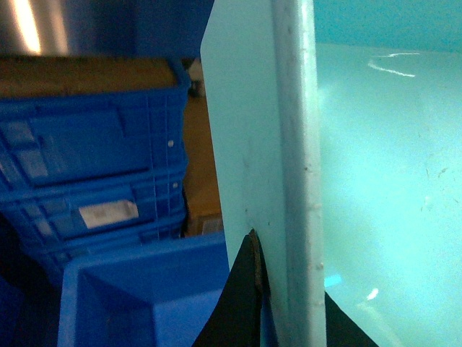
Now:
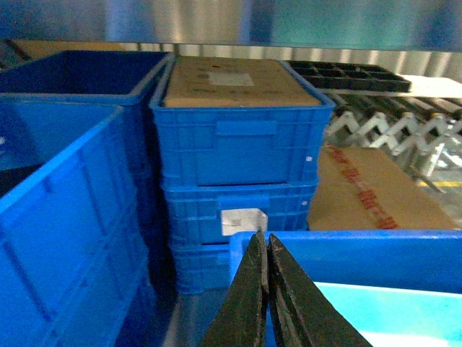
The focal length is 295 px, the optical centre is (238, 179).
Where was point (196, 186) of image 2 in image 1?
[33, 188]
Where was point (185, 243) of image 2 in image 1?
[41, 242]
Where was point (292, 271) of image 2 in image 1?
on the gripper
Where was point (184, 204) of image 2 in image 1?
[23, 209]
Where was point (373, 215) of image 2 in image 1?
hidden
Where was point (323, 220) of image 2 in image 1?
[202, 192]
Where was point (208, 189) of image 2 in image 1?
[49, 190]
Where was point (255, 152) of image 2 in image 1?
[101, 144]
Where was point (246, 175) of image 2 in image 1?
[97, 168]
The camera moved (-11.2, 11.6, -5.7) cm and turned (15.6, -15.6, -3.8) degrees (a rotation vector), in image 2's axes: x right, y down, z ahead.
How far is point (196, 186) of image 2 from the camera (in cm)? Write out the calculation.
Same point in image 1: (33, 188)
Lens distortion: small
With the camera's turn undone = (33, 188) rotated by (-15.6, 15.6, 3.8) degrees = (128, 255)
Shift in y = 255 - 186 = 69 px
Pixels from centre = 255 - 179 = 76 px
Depth = (focal length * move down - pixels from centre * move ahead) / shift = (295 * 11.6 - 76 * (-5.7)) / 69 = (3422 - (-433.2)) / 69 = 3855.2 / 69 = 55.9 cm
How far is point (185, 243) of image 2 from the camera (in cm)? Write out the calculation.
Same point in image 1: (41, 242)
Lens distortion: small
With the camera's turn undone = (41, 242) rotated by (-15.6, 15.6, 3.8) degrees = (124, 308)
Shift in y = 308 - 243 = 65 px
Pixels from centre = 308 - 179 = 129 px
Depth = (focal length * move down - pixels from centre * move ahead) / shift = (295 * 11.6 - 129 * (-5.7)) / 65 = (3422 - (-735.3)) / 65 = 4157.3 / 65 = 64.0 cm
